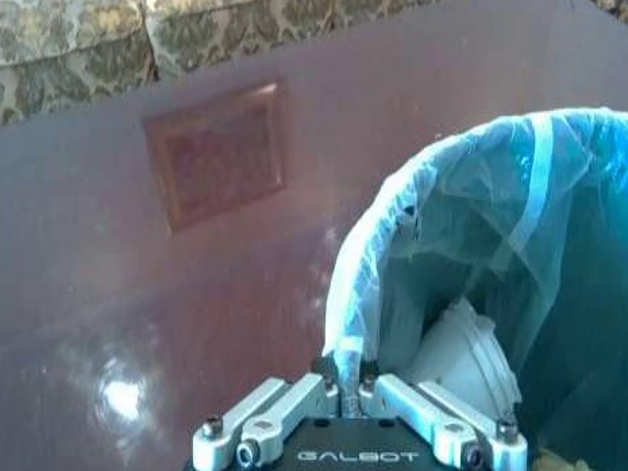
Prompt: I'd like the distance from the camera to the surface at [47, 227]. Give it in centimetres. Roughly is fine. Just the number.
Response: 67

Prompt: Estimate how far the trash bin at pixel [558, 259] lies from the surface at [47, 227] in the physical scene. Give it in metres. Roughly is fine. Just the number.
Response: 0.68

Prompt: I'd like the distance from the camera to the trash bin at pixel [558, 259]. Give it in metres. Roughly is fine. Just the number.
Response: 0.30

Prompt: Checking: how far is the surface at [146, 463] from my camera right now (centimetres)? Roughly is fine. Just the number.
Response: 47

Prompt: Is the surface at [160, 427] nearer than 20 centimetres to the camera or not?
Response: No.

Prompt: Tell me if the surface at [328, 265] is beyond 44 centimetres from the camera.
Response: Yes.

